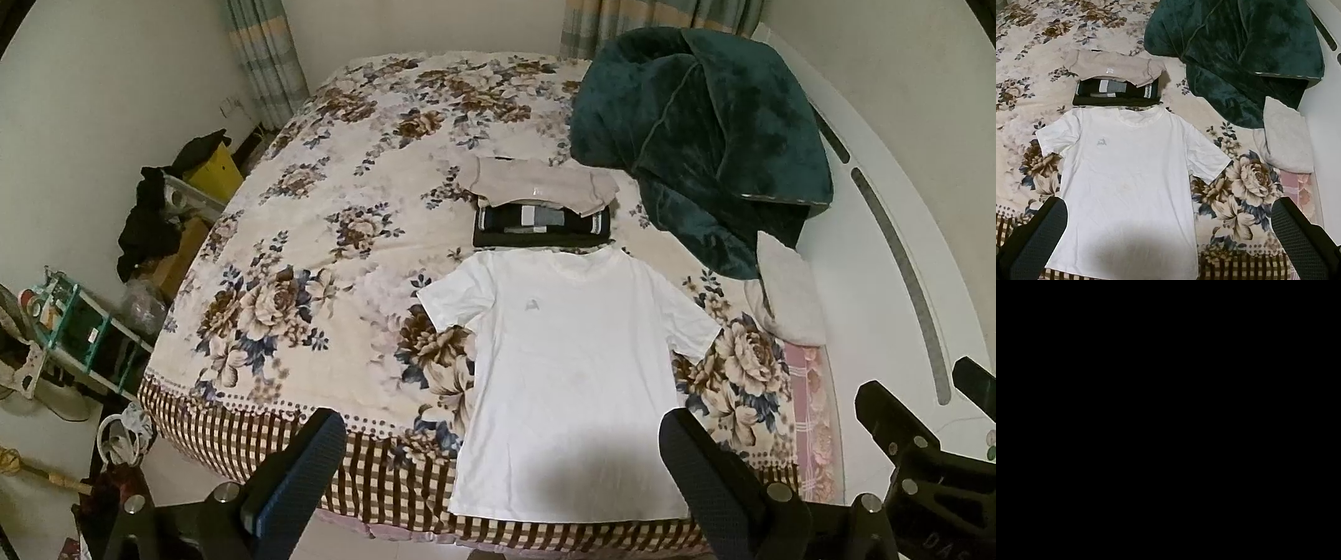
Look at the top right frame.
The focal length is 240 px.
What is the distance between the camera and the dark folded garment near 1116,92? ~0.837 meters.
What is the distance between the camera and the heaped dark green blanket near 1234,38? ~0.939 meters.
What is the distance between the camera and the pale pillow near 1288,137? ~0.848 meters.
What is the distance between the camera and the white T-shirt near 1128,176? ~0.731 meters.
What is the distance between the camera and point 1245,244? ~0.665 meters.
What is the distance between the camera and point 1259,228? ~0.696 meters.
